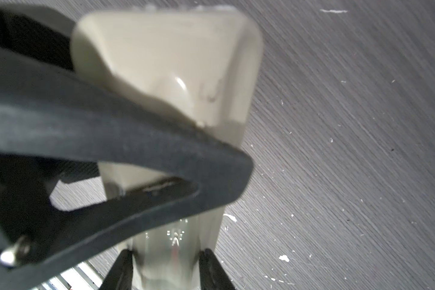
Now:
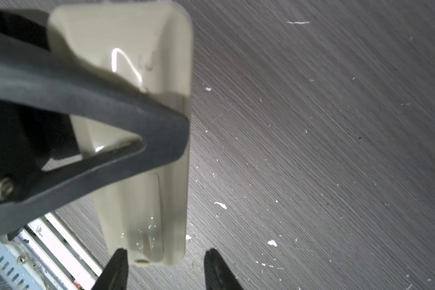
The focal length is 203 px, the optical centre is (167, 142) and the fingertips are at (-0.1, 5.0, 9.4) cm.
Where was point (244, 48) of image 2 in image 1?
[267, 41]
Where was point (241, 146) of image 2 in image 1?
[256, 155]
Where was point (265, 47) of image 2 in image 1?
[292, 40]
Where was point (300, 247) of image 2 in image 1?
[314, 263]
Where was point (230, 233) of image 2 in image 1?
[239, 247]
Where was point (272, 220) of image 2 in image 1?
[286, 235]
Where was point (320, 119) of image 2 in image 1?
[349, 127]
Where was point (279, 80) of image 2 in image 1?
[305, 80]
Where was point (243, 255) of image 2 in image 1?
[252, 270]
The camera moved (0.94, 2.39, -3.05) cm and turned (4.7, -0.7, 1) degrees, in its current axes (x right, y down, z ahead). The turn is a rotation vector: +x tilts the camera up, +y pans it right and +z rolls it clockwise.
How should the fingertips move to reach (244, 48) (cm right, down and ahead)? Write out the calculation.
Match in image 1: (267, 41)
Lens distortion: small
Corrected for the turn = (267, 41) rotated by (-4.7, 0.7, -1) degrees = (265, 59)
Shift in x = 265 - 244 = 21 px
Pixels from centre = 265 - 167 = 98 px
Depth = (focal length · move right - pixels from centre · move ahead) / shift = (203 · 0.94 - 98 · (-3.05)) / 21 = (190.82 - (-298.9)) / 21 = 489.72 / 21 = 23.3 cm
Right of the camera ≈ 8.9 cm
Down from the camera ≈ -10.2 cm
From the fingertips = (right, down, depth) - fingertips = (8.9, -10.2, 23.3) - (-0.1, 5.0, 9.4) = (9.0, -15.2, 13.9) cm
Between the fingers? no
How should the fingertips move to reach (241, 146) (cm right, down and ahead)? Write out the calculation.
Match in image 1: (256, 155)
Lens distortion: small
Corrected for the turn = (256, 155) rotated by (-4.7, 0.7, -1) degrees = (260, 170)
Shift in y = 170 - 146 = 24 px
Pixels from centre = 170 - 142 = 28 px
Depth = (focal length · move down - pixels from centre · move ahead) / shift = (203 · 2.39 - 28 · (-3.05)) / 24 = (485.17 - (-85.4)) / 24 = 570.57 / 24 = 23.8 cm
Right of the camera = (x - centre x) · depth / focal length = (241 - 167) · 23.8 / 203 = 8.7 cm
Down from the camera = (y - centre y) · depth / focal length = (146 - 142) · 23.8 / 203 = 0.5 cm
From the fingertips = (right, down, depth) - fingertips = (8.7, 0.5, 23.8) - (-0.1, 5.0, 9.4) = (8.8, -4.5, 14.4) cm
Between the fingers? no
